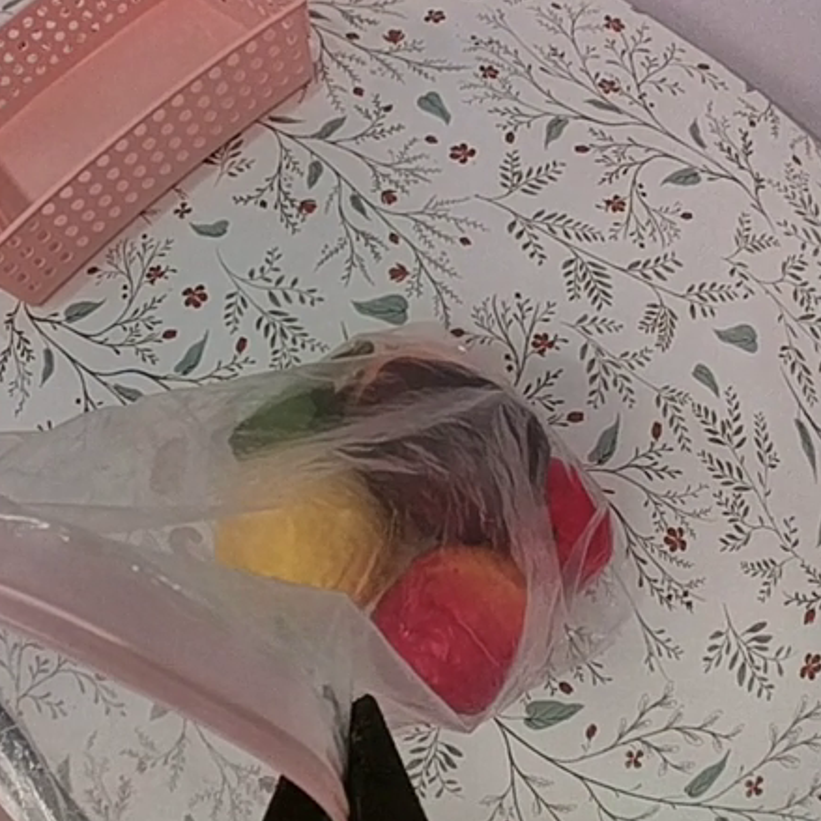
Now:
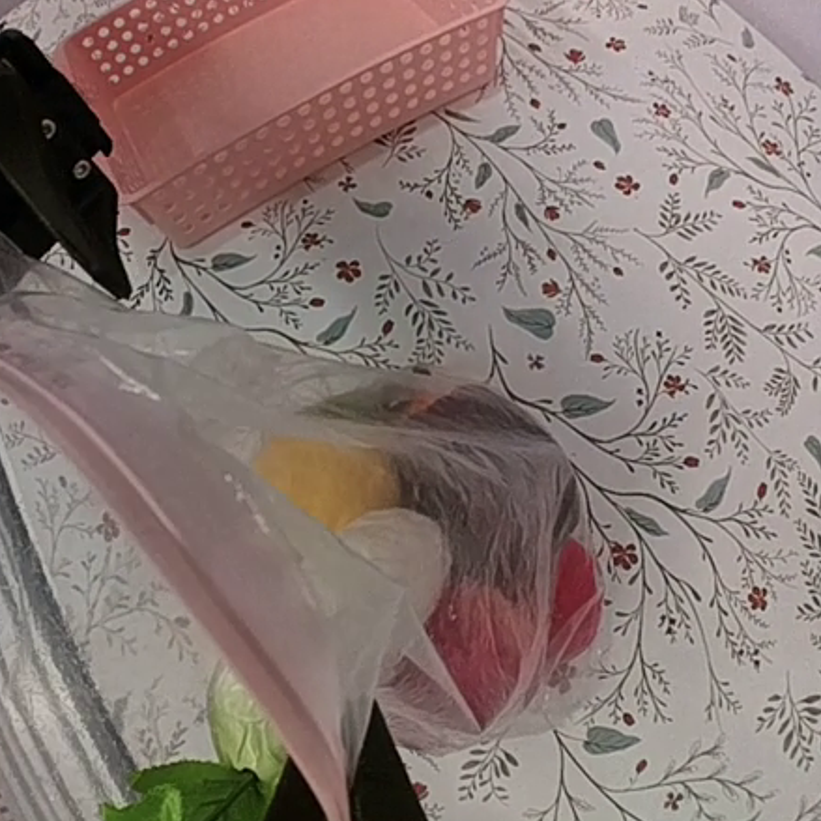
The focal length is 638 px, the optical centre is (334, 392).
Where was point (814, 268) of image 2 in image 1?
[672, 196]
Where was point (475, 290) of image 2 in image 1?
[322, 290]
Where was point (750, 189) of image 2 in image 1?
[592, 131]
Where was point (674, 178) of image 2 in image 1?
[510, 136]
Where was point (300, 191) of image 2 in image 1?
[138, 227]
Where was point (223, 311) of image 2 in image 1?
[82, 361]
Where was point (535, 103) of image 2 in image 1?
[359, 91]
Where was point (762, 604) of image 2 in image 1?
[681, 545]
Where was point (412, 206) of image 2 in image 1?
[248, 219]
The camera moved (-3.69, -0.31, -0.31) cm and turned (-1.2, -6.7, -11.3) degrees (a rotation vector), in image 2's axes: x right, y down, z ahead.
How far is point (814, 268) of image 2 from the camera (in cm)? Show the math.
Same point in image 1: (672, 196)
Lens distortion: too large to triangulate
Depth by eye ≈ 34.3 cm
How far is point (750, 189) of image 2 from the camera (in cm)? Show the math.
Same point in image 1: (592, 131)
Lens distortion: too large to triangulate
Depth by eye ≈ 36.7 cm
